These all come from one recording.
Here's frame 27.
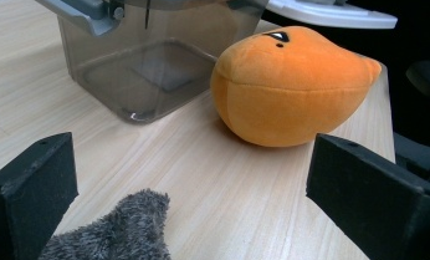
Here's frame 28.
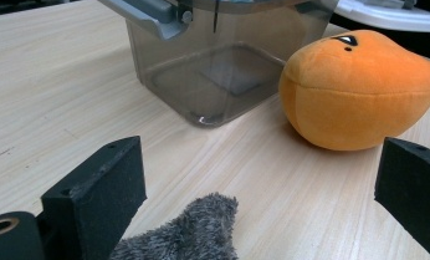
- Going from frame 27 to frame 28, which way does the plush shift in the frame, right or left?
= right
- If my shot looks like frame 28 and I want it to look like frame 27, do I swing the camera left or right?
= right
